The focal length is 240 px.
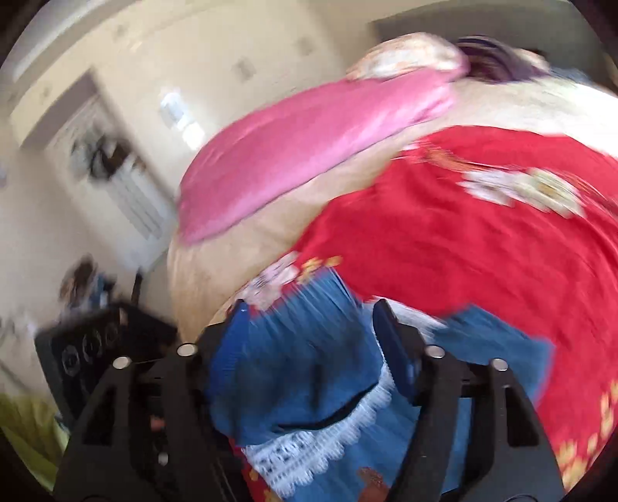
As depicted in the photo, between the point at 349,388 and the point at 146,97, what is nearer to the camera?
the point at 349,388

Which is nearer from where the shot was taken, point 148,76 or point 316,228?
point 316,228

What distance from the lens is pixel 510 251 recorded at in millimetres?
188

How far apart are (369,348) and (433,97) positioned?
2.532ft

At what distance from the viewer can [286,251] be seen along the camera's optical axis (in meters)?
0.417

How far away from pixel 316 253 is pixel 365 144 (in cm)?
41.2

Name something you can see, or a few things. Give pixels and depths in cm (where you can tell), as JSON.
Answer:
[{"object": "pink pillow", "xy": [309, 134], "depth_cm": 58.3}, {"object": "white door", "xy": [127, 185], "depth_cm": 187.0}, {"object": "black box", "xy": [88, 347]}, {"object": "beige sheet", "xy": [240, 250], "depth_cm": 50.3}, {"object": "pants", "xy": [301, 358]}]

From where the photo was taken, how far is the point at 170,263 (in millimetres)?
670

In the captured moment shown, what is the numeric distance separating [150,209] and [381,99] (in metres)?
2.448

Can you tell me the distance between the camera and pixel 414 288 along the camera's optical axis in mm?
230

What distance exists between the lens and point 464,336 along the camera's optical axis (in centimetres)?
14.5

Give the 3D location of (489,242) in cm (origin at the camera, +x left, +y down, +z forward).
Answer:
(-20.1, -0.4, 21.0)

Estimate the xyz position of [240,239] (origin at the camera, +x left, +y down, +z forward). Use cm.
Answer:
(16.2, -1.7, 54.7)

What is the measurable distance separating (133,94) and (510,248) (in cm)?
248.6

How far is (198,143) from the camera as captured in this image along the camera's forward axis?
1.824m

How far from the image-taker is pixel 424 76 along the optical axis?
1.960 feet

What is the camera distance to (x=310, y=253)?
1.172 feet

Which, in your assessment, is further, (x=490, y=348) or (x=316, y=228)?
(x=316, y=228)
